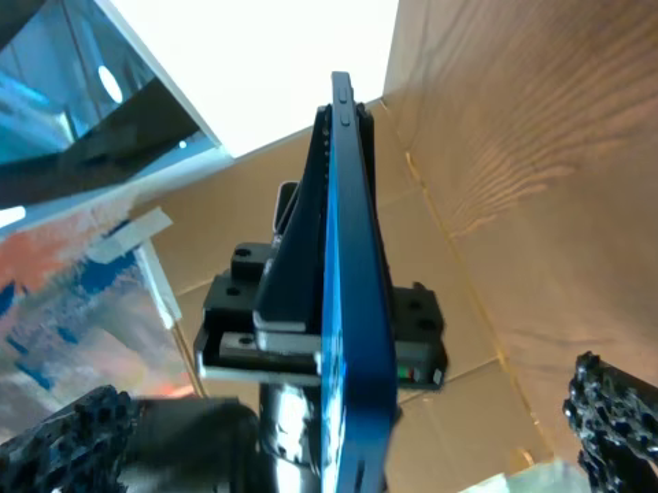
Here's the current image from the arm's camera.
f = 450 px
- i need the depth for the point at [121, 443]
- I'd estimate 96 mm.
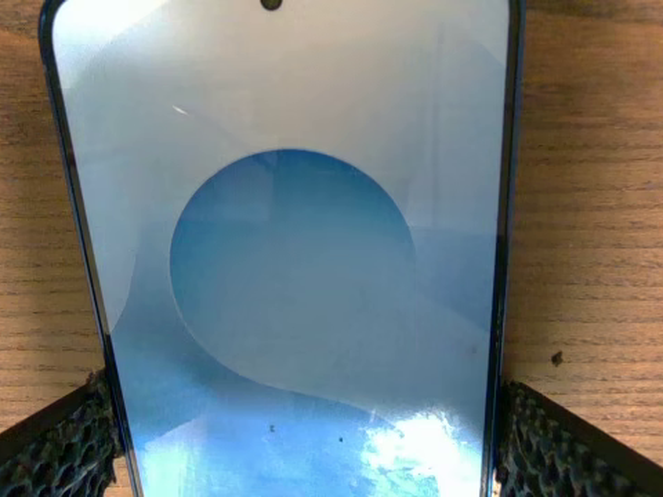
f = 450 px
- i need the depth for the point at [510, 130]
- I'd estimate 77 mm.
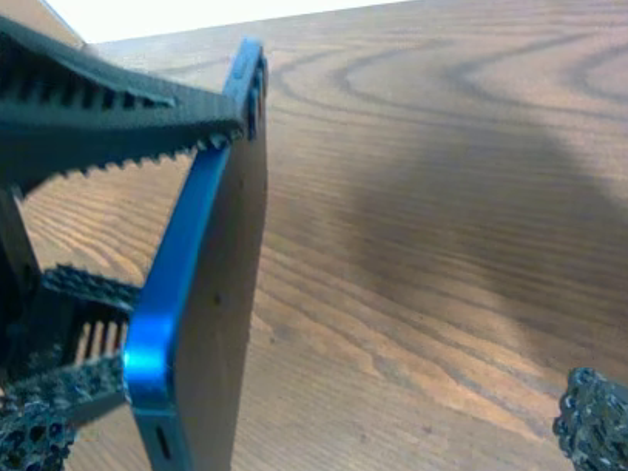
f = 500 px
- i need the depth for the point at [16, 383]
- I'd estimate 149 mm.
